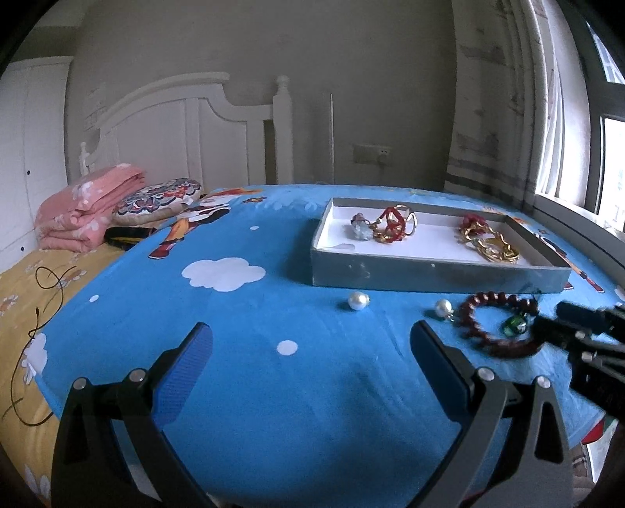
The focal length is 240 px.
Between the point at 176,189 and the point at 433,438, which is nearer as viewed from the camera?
the point at 433,438

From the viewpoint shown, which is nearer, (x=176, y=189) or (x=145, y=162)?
(x=176, y=189)

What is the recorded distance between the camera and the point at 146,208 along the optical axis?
0.64 m

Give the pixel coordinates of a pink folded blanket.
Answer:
(86, 207)

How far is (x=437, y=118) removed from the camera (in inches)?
32.83

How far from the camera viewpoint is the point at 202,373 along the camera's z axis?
121mm

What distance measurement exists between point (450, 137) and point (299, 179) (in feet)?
2.38

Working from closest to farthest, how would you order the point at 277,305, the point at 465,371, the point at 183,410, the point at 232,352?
1. the point at 465,371
2. the point at 183,410
3. the point at 232,352
4. the point at 277,305

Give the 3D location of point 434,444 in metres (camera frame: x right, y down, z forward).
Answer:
(0.059, 0.090, 0.078)

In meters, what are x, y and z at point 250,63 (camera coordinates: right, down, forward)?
(-0.272, -0.869, 0.794)

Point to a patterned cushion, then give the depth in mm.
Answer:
[160,199], 672 mm

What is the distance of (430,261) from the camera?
0.559 feet

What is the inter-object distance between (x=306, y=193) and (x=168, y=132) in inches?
38.20

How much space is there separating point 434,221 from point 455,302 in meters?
0.18

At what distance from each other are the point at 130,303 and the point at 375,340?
0.21 meters

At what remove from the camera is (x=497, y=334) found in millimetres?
134

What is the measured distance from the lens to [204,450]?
78mm

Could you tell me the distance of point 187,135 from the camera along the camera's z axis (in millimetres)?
942

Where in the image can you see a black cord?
(39, 313)

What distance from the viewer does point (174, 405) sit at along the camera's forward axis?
0.07m
